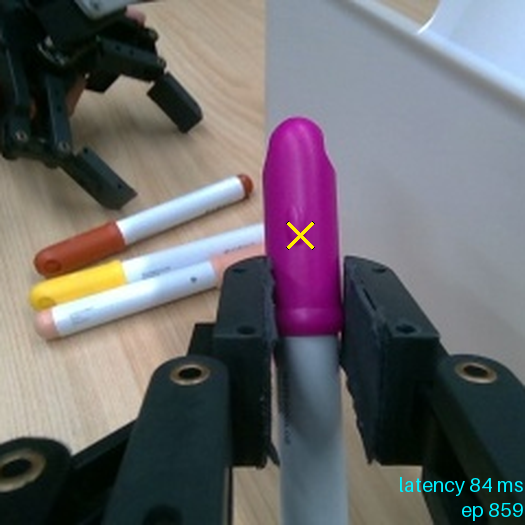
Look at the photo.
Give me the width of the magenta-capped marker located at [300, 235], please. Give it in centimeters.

2 cm

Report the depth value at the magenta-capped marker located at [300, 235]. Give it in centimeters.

11 cm

